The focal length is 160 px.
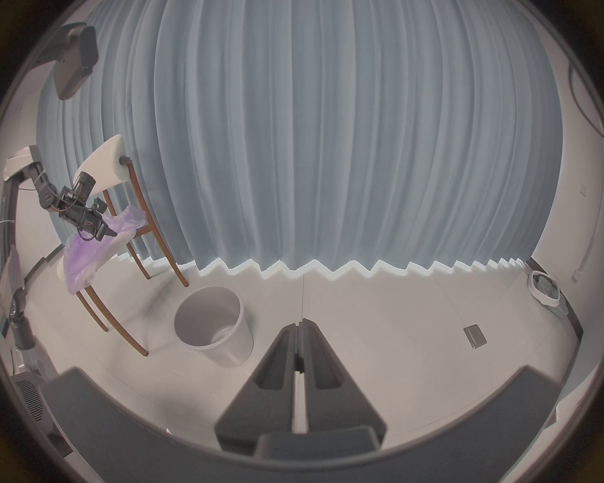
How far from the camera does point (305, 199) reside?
26.51 inches

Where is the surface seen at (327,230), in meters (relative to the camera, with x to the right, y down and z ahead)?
(0.124, -0.059, 0.760)

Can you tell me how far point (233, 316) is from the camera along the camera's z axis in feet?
1.884

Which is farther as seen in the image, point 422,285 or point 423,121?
point 422,285

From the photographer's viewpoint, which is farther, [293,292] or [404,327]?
[293,292]

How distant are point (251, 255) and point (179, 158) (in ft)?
2.045

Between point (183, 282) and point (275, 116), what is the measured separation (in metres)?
0.896

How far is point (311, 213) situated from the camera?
73.4cm

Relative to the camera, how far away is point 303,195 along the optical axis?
66.2cm

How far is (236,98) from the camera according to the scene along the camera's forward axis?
0.449 metres

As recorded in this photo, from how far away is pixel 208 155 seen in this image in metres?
0.567

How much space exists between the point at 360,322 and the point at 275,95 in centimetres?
92.8

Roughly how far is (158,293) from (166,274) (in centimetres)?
16.1

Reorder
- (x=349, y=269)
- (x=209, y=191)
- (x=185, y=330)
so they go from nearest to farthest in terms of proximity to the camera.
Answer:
(x=185, y=330) < (x=209, y=191) < (x=349, y=269)

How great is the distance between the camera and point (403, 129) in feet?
1.503

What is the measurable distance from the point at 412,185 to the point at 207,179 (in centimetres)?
86.8

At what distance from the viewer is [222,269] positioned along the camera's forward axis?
89.8cm

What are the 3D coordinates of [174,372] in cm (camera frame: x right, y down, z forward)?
(-47.1, 48.3, 41.1)

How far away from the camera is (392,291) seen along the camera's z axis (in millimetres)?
692

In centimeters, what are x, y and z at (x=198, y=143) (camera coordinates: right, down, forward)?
(-40.9, -39.7, 52.4)

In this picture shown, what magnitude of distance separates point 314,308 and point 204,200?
28.64 inches

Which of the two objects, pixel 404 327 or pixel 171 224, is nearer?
pixel 404 327

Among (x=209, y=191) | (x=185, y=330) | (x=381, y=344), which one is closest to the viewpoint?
(x=185, y=330)
